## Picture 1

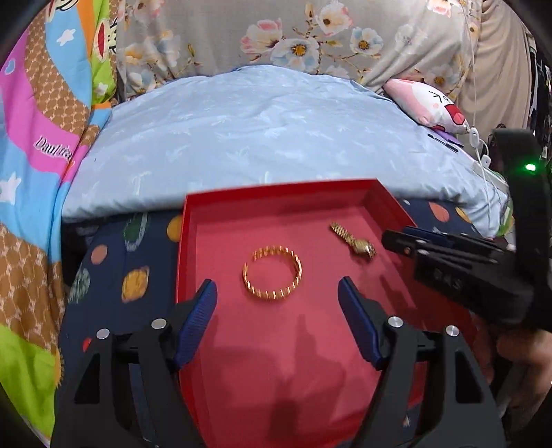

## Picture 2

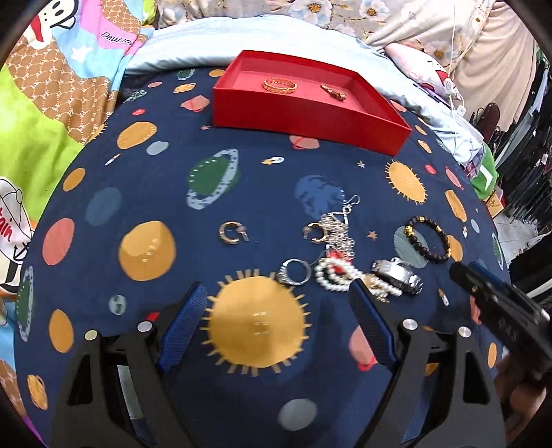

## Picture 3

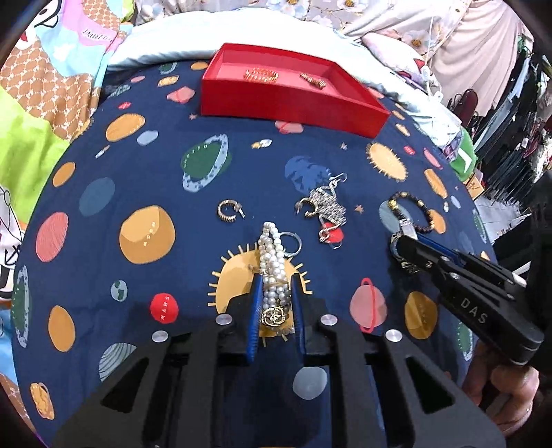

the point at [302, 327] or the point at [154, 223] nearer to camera point at [302, 327]
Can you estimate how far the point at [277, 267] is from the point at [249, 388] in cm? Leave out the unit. 8.0
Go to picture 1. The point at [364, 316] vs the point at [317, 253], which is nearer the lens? point at [364, 316]
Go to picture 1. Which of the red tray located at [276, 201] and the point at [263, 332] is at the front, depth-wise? point at [263, 332]
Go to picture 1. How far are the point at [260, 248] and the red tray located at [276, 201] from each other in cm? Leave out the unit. 6.0
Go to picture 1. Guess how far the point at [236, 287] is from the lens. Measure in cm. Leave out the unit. 19.5
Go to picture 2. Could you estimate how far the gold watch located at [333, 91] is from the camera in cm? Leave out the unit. 32.4
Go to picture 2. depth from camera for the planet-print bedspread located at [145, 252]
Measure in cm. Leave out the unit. 13.3
